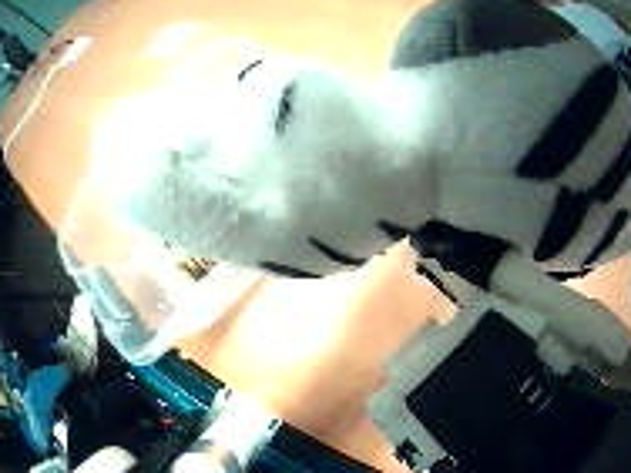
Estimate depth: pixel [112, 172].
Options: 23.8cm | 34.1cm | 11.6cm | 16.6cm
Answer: 34.1cm
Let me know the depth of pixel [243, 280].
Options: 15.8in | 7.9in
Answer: 15.8in
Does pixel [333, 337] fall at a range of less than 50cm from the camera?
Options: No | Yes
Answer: Yes
